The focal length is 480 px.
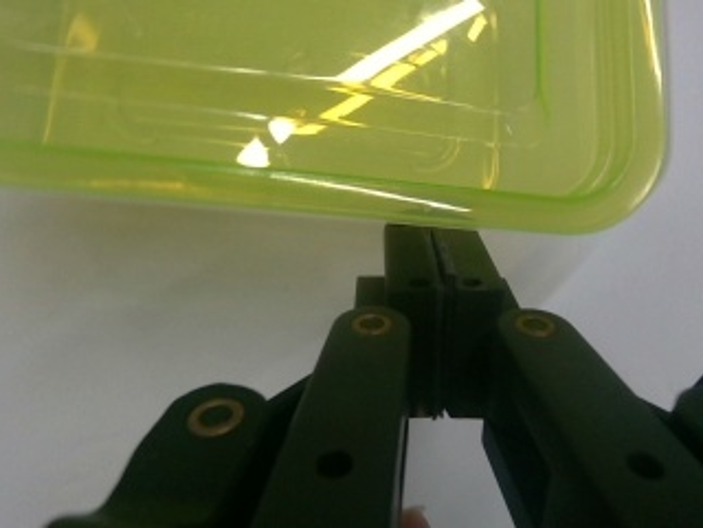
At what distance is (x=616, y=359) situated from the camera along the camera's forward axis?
0.134 m

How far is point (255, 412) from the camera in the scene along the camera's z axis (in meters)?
0.063

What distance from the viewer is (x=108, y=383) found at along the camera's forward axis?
0.118 m

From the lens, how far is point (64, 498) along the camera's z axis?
0.374ft

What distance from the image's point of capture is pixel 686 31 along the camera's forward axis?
153 millimetres

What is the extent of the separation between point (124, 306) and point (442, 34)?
118 mm

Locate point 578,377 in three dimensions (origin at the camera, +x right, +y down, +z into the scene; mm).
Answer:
(31, 16, 63)

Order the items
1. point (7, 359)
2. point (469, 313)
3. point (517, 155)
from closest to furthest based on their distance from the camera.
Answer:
point (469, 313) → point (7, 359) → point (517, 155)

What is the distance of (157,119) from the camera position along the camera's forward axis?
0.408 feet

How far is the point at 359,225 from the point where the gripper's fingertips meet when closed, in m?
0.019

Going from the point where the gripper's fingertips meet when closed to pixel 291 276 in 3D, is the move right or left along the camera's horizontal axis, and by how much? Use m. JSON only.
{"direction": "left", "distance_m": 0.030}

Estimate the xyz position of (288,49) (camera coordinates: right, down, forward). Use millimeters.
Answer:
(-17, -58, 131)

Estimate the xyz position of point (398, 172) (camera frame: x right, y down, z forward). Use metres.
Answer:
(0.014, -0.028, 0.143)

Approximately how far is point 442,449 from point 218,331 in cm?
6.6

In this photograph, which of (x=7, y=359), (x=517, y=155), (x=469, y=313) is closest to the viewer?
(x=469, y=313)

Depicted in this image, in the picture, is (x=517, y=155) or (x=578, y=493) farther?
(x=517, y=155)

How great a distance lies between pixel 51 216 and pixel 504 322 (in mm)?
111

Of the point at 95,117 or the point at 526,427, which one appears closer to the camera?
the point at 526,427

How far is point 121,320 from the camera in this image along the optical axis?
121 mm

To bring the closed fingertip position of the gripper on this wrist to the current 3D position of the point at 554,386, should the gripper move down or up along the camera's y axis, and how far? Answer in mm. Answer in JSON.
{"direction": "down", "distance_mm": 21}

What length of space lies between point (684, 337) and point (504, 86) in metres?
0.098

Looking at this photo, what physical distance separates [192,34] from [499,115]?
0.312 feet

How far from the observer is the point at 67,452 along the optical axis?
115mm

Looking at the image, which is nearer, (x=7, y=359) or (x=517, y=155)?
(x=7, y=359)

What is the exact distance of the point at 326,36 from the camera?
133 millimetres

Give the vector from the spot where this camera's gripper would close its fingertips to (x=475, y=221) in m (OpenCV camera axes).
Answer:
(0.022, -0.008, 0.029)
